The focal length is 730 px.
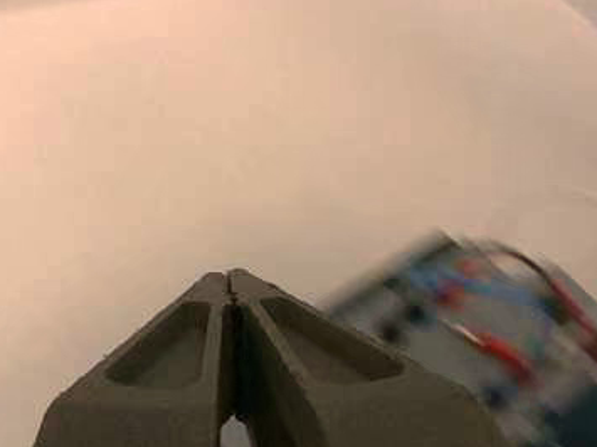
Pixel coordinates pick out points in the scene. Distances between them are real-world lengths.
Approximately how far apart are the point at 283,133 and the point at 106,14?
19.2 cm

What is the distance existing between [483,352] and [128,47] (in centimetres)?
37.2

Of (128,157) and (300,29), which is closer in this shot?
(128,157)

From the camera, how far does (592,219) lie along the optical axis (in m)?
0.63

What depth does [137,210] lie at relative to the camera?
50.5cm

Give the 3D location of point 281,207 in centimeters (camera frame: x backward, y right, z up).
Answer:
(-54.6, -1.4, 1.2)

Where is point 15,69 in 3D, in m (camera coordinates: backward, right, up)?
(-0.547, -0.224, 0.122)

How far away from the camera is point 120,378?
0.09 meters

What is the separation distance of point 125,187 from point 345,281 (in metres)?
0.17

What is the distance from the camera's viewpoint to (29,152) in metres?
0.51

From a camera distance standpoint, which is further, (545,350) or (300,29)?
(300,29)

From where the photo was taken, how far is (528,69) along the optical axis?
733 mm

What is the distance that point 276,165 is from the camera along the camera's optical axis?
0.57 meters

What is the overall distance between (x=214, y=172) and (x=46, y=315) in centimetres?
17.0

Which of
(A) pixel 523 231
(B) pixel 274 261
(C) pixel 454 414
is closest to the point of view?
(C) pixel 454 414

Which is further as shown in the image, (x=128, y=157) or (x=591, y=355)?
(x=128, y=157)

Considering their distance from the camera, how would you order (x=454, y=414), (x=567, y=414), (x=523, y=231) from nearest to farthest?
(x=454, y=414), (x=567, y=414), (x=523, y=231)

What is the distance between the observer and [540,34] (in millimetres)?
775

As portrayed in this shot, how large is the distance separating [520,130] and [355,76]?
15.2 cm

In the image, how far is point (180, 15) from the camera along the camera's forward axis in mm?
640

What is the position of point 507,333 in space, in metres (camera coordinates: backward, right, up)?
(-0.429, 0.112, -0.060)

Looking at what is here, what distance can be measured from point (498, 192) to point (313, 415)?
561mm

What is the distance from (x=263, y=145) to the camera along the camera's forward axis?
57.7 cm
